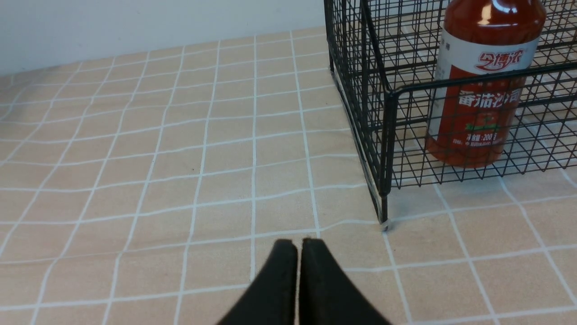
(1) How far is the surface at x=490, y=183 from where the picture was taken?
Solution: 31.2 centimeters
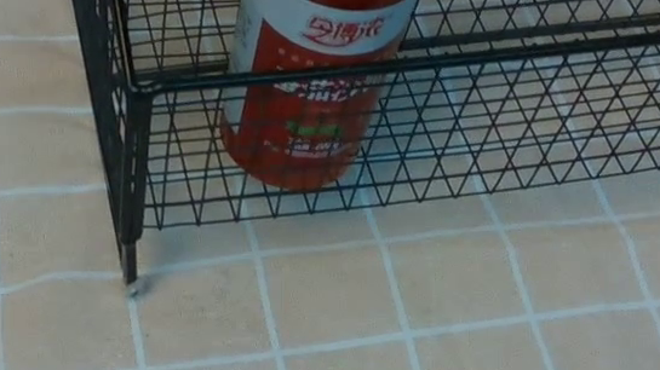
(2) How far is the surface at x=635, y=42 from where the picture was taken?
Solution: 36.0 centimeters
